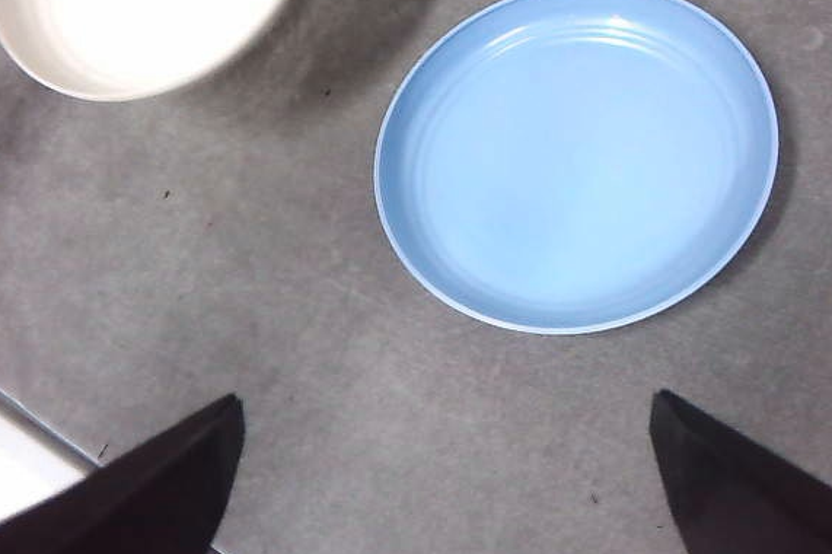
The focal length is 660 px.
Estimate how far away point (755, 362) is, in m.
0.29
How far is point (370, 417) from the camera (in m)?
0.33
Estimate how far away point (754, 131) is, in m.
0.32
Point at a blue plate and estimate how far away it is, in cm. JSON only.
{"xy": [579, 145], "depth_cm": 35.3}
